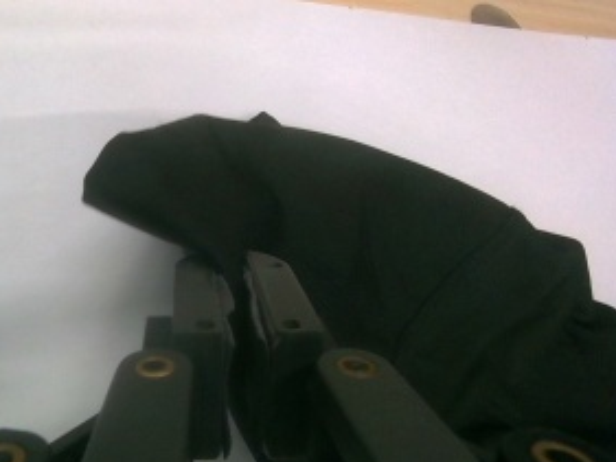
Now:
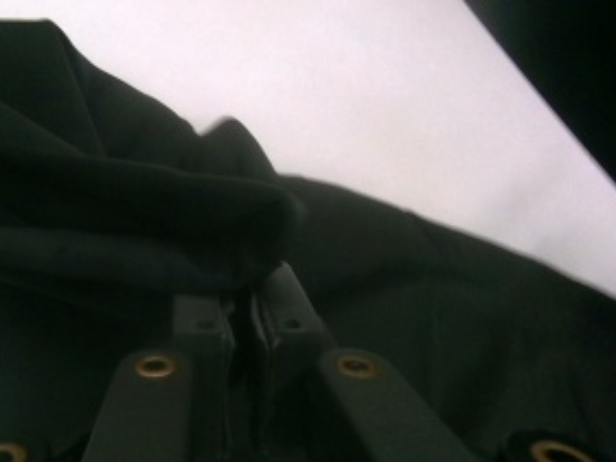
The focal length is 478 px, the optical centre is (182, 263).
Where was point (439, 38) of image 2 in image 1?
out of view
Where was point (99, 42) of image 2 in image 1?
[442, 141]
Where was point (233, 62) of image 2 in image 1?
[552, 176]
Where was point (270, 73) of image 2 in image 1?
[584, 192]
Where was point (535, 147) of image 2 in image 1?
out of view
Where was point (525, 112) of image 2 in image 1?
out of view
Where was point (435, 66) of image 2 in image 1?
out of view
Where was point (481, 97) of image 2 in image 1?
out of view
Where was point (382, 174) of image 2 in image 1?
out of view
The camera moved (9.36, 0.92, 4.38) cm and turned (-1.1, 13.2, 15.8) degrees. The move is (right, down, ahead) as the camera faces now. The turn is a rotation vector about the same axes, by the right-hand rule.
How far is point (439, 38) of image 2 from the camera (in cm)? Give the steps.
Same point in image 1: out of view, so can't triangulate
Estimated depth ≈ 37.5 cm
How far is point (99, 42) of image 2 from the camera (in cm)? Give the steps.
Same point in image 1: (442, 141)
Lens distortion: small
Corrected for the turn = (442, 141) rotated by (1.1, -13.2, -15.8) degrees = (276, 95)
Disparity in x = 276 - 99 = 177 px
Pixels from centre = 276 - 182 = 94 px
Depth = (focal length × move right - pixels from centre × move ahead) / disparity = (478 × 9.36 - 94 × 4.38) / 177 = (4474.08 - 411.72) / 177 = 4062.36 / 177 = 23.0 cm
